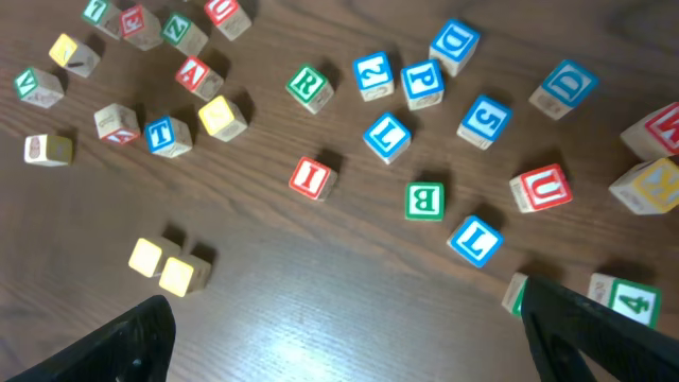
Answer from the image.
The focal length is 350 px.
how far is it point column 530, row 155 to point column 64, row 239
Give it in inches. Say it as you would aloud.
twenty inches

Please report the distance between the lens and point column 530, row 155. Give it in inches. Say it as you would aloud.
twelve inches

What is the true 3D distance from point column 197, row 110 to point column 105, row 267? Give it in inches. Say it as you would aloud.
eight inches

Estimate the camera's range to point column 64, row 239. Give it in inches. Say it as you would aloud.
sixteen inches

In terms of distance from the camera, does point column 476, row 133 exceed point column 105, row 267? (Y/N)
N

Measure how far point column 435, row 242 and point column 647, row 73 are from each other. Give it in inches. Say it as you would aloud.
nine inches

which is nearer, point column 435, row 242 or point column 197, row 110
point column 435, row 242

